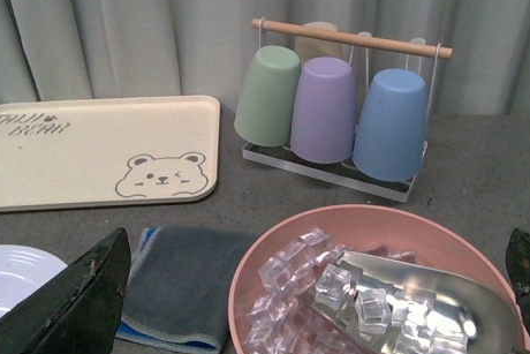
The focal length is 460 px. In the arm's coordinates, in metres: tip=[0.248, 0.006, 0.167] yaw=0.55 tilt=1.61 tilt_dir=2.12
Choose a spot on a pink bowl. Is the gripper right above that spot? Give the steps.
Pink bowl: pixel (358, 226)
Where the gripper would land: below the image
Offset right in the image ≈ 0.062 m
Offset up in the image ≈ 0.240 m
Image right, in the arm's axes = (cos(yaw), sin(yaw)) = (cos(0.55), sin(0.55)) = (0.853, 0.523)
Image up, in the arm's axes = (-sin(yaw), cos(yaw)) = (-0.523, 0.853)
Move = offset right × image right + offset up × image up = 0.062 × (0.853, 0.523) + 0.240 × (-0.523, 0.853) = (-0.073, 0.237) m
Goal = tip + move = (0.248, 0.006) + (-0.073, 0.237) = (0.175, 0.243) m
Distance to move = √((-0.073)² + 0.237²) = 0.248 m
Lined up (within 0.02 m)? 0.248 ≥ 0.02, so no
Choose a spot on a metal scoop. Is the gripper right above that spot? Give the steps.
Metal scoop: pixel (490, 322)
Where the gripper would land: below the image
Offset right in the image ≈ 0.129 m
Offset up in the image ≈ 0.128 m
Image right, in the arm's axes = (cos(yaw), sin(yaw)) = (cos(0.55), sin(0.55)) = (0.853, 0.523)
Image up, in the arm's axes = (-sin(yaw), cos(yaw)) = (-0.523, 0.853)
Move = offset right × image right + offset up × image up = 0.129 × (0.853, 0.523) + 0.128 × (-0.523, 0.853) = (0.043, 0.177) m
Goal = tip + move = (0.248, 0.006) + (0.043, 0.177) = (0.291, 0.183) m
Distance to move = √(0.043² + 0.177²) = 0.182 m
Lined up (within 0.02 m)? 0.182 ≥ 0.02, so no
